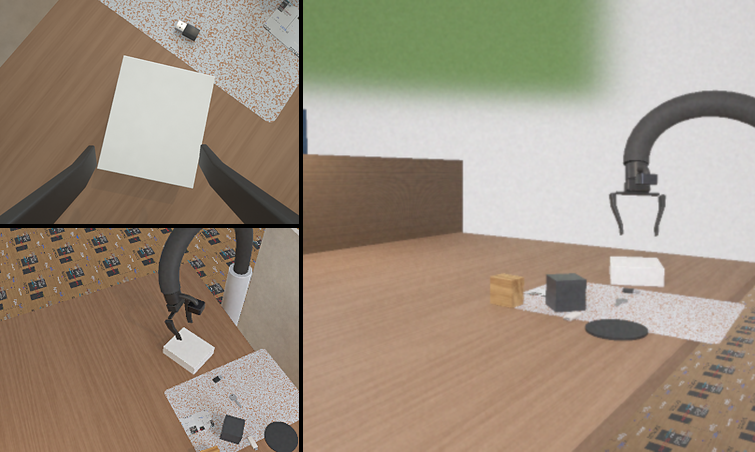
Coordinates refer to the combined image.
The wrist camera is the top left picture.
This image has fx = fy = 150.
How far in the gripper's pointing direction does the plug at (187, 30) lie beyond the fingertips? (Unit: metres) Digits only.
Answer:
0.130
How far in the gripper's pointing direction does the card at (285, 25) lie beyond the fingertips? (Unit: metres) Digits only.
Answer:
0.145
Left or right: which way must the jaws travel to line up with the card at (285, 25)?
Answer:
right
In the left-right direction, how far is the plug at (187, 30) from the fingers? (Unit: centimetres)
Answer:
right by 5.4
